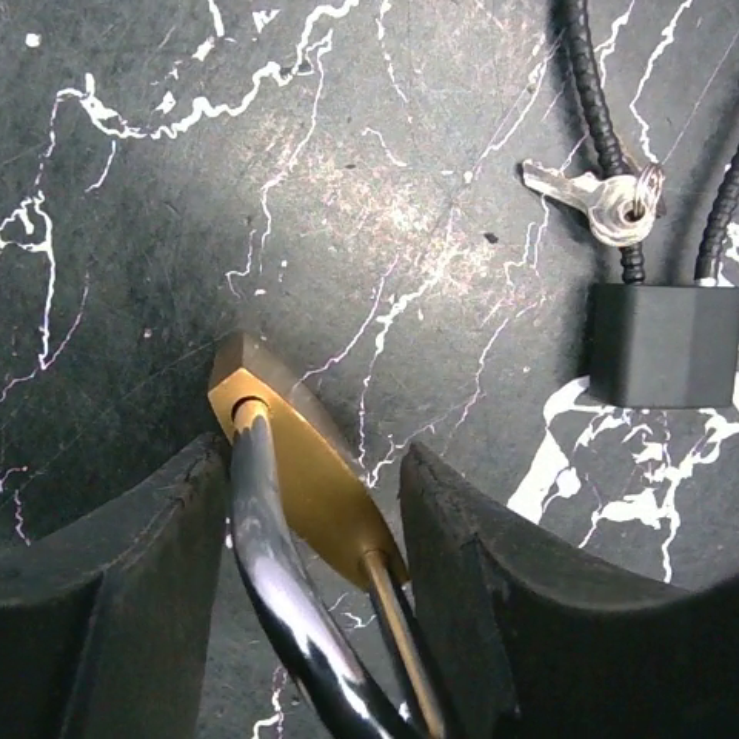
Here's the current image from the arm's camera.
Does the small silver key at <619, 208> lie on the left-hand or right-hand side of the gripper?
right
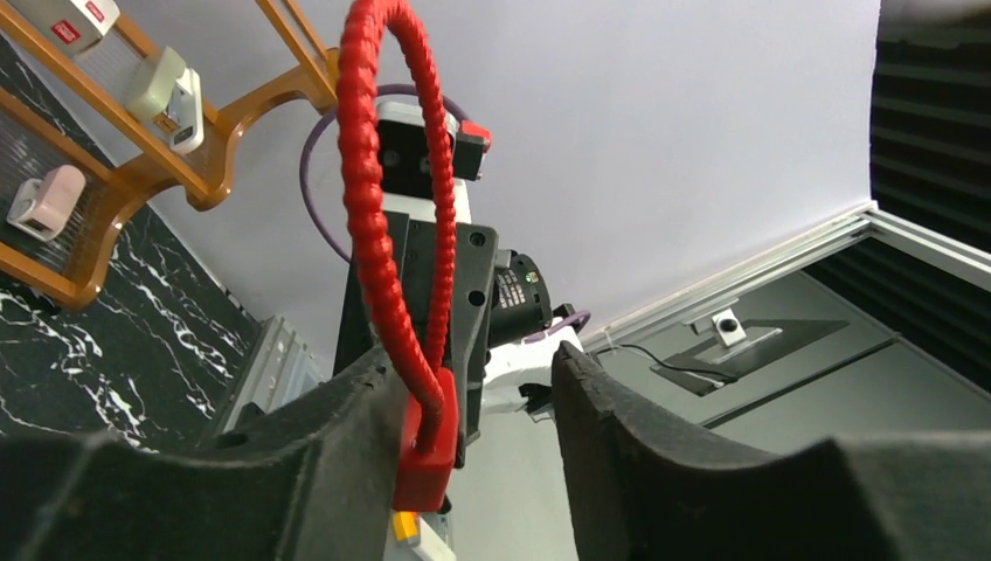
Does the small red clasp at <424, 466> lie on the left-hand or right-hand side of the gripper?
left
